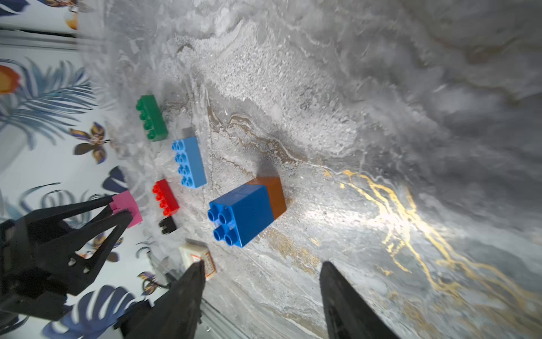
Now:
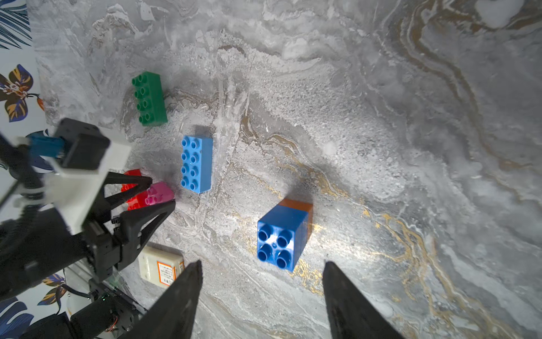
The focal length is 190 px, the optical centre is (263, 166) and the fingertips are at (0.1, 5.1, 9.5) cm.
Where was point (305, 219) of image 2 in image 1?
[259, 194]
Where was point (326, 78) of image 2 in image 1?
[252, 38]
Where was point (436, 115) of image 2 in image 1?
[365, 26]
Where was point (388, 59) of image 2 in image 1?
out of view
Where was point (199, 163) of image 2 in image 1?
[187, 162]
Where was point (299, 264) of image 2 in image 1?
[286, 243]
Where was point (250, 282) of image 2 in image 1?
[256, 266]
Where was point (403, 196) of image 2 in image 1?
[358, 143]
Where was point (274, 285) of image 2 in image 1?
[273, 267]
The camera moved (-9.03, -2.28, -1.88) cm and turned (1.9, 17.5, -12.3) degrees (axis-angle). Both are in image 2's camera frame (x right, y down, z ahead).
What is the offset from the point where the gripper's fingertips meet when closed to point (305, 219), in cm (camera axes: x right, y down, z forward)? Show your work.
Match in image 1: (259, 194)
Lens distortion: small
Corrected for the turn = (259, 194) rotated by (-1.9, -17.5, 12.3) degrees = (192, 194)
Shift in x = 192 - 305 = -113 px
Pixels from centre = 192 - 263 = -71 px
Depth = (focal length * move right - pixels from centre * move ahead) / shift = (190 * (-9.03) - (-71) * (-1.88)) / (-113) = (-1715.7 - 133.48) / (-113) = -1849.18 / (-113) = 16.4 cm
Right of the camera ~ 3.7 cm
Down from the camera ~ 4.3 cm
Offset = (right, down, depth) - fingertips = (3.7, 4.3, 16.4) - (0.1, 5.1, 9.5) = (3.6, -0.8, 6.9) cm
Would the fingertips close on that exact spot? no
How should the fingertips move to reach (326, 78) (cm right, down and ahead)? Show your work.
Match in image 1: (252, 38)
Lens distortion: small
Corrected for the turn = (252, 38) rotated by (-1.9, -17.5, 12.3) degrees = (221, 36)
Shift in x = 221 - 326 = -105 px
Pixels from centre = 221 - 263 = -42 px
Depth = (focal length * move right - pixels from centre * move ahead) / shift = (190 * (-9.03) - (-42) * (-1.88)) / (-105) = (-1715.7 - 78.96) / (-105) = -1794.66 / (-105) = 17.1 cm
Right of the camera ~ 5.7 cm
Down from the camera ~ -7.4 cm
Offset = (right, down, depth) - fingertips = (5.7, -7.4, 17.1) - (0.1, 5.1, 9.5) = (5.6, -12.5, 7.6) cm
Would the fingertips close on that exact spot? no
